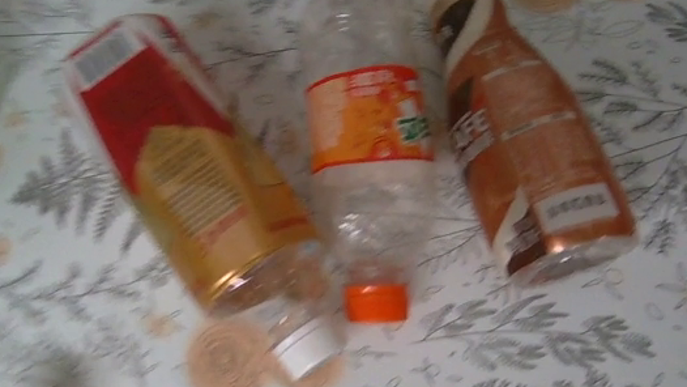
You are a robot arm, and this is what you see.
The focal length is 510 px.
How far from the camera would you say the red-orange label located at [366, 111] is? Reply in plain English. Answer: The red-orange label located at [366, 111] appears at a camera distance of 9 in.
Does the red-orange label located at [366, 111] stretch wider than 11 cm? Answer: no
